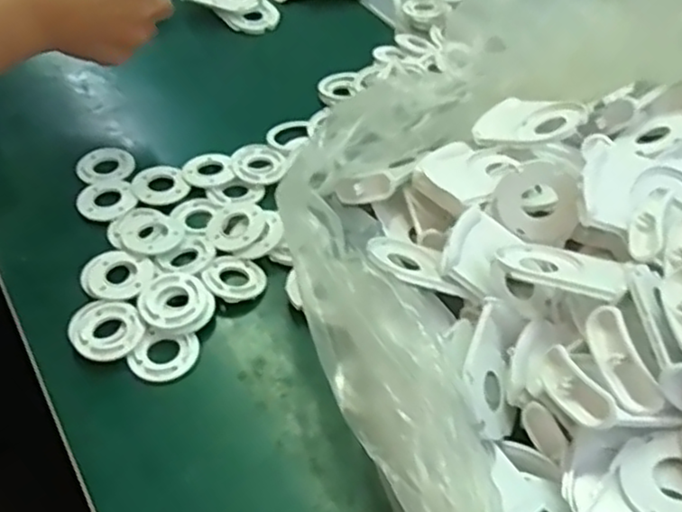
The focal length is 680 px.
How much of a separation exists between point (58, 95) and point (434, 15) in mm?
384

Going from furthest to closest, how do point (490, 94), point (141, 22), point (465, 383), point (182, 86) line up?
point (182, 86), point (490, 94), point (141, 22), point (465, 383)

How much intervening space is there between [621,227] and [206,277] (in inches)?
10.78

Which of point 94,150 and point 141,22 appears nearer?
point 141,22

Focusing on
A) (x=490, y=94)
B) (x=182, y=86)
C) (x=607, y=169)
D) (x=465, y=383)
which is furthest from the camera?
(x=182, y=86)

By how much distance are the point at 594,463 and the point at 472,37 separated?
1.439ft

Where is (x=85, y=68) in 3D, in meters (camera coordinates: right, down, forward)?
(-0.252, -0.185, 0.670)

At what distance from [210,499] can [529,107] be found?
14.54 inches

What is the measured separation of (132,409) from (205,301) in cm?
8.3

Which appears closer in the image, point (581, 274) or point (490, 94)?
point (581, 274)

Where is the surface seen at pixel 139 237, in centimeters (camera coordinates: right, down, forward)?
(-14.8, -1.4, 49.8)

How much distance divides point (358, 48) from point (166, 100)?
0.228 m

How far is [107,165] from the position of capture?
22.21 inches

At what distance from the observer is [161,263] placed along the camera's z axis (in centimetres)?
49.1

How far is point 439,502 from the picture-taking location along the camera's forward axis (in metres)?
0.292

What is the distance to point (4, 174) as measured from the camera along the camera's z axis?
564 mm

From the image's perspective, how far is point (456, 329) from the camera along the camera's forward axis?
0.424 metres

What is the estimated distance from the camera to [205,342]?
0.453 m

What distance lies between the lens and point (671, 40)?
51.4 cm

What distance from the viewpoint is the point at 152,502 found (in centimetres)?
38.0

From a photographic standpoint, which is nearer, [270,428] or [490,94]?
[270,428]

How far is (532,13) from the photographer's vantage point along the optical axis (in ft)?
2.119

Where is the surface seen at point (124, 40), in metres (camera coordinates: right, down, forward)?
(-0.160, -0.159, 0.502)
